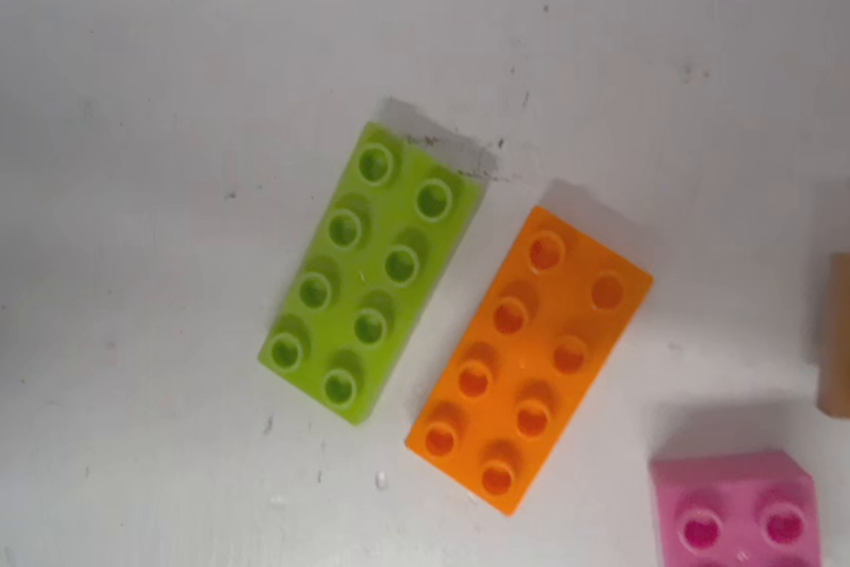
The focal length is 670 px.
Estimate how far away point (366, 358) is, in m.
0.17
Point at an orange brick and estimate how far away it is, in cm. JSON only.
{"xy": [566, 291], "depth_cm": 15.3}
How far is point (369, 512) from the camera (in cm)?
18.1
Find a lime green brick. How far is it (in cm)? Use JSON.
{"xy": [399, 208], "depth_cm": 16.0}
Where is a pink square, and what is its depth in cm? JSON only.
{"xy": [734, 505], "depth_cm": 14.2}
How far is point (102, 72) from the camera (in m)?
0.18
